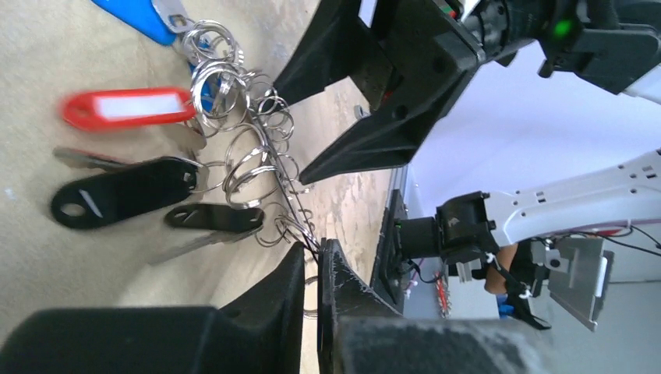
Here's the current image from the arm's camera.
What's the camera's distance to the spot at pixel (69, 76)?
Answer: 13 cm.
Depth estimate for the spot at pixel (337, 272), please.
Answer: 10 cm.
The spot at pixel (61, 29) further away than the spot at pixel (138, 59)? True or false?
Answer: False.
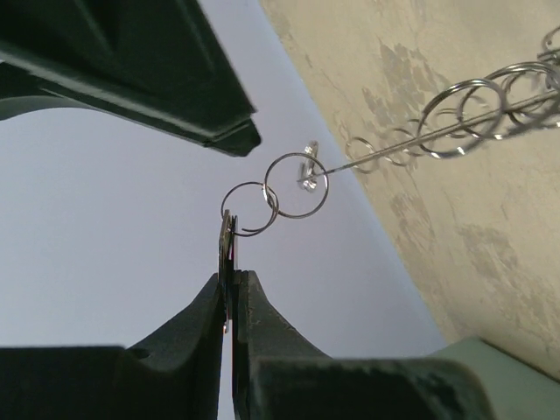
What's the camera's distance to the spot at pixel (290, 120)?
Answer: 72 cm.
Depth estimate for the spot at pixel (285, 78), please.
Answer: 72 cm.
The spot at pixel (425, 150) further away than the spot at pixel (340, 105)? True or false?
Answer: False.
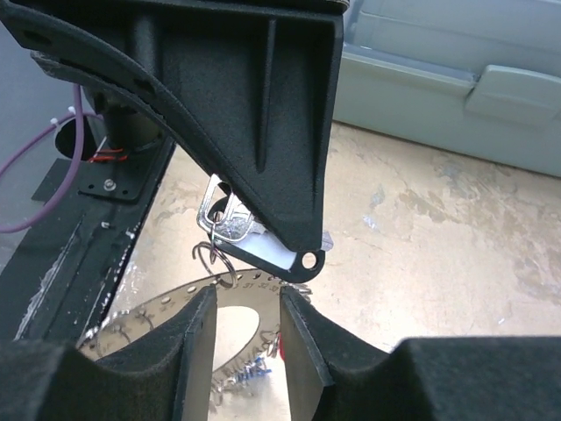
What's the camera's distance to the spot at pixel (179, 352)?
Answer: 8 cm.
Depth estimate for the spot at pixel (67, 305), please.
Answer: 34 cm.
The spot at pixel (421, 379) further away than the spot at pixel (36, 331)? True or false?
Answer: False.
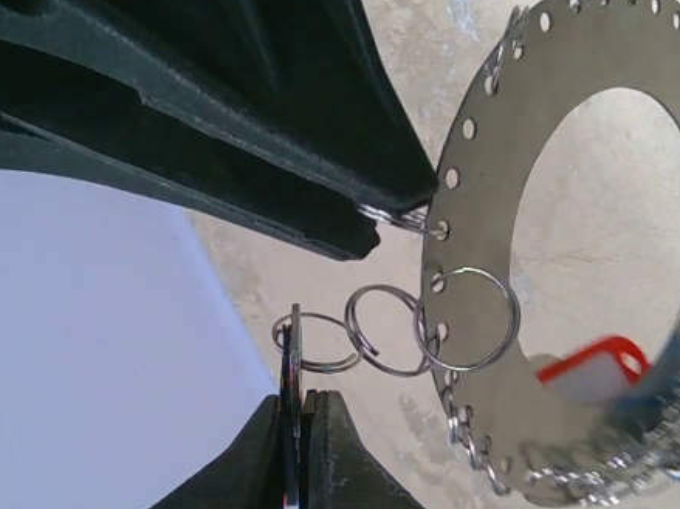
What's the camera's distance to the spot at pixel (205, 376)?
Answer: 69 cm.
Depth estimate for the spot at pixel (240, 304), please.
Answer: 68 cm.
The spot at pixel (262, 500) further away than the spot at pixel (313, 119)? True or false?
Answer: False.
